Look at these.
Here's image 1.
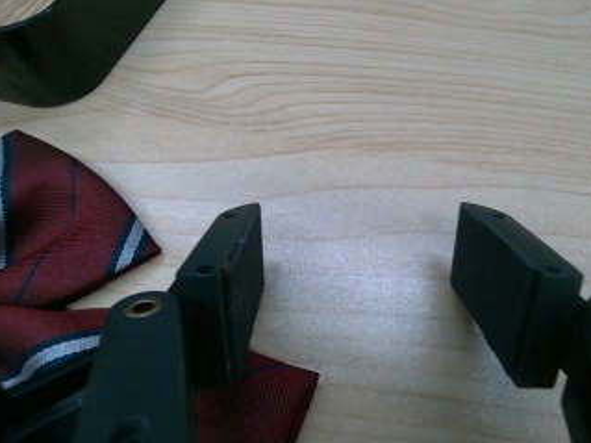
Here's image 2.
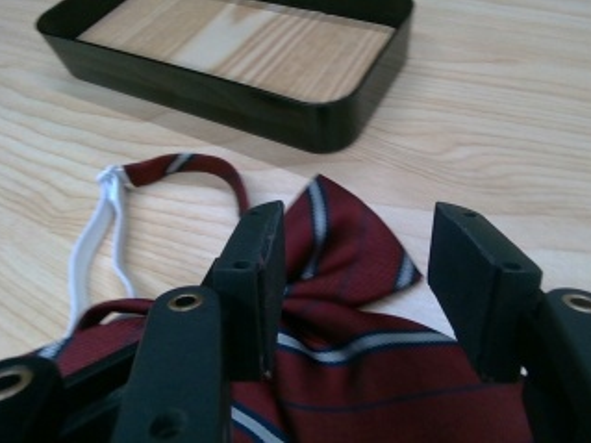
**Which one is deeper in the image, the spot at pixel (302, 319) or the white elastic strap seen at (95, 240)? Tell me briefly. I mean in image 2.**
The white elastic strap seen at (95, 240) lies farther out.

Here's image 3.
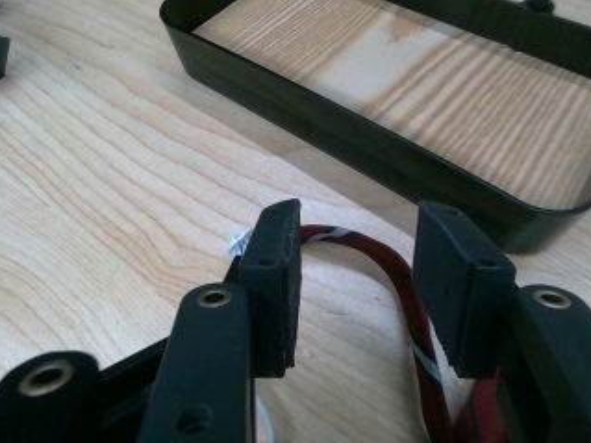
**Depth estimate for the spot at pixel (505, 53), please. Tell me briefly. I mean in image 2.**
21.2 cm from the camera.

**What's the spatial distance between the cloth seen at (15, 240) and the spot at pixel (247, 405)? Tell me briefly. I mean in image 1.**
They're about 7.7 cm apart.

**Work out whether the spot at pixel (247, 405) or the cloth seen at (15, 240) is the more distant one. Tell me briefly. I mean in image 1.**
the cloth seen at (15, 240)

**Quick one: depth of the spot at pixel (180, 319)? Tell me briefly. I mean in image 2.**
Its depth is about 6.6 cm.

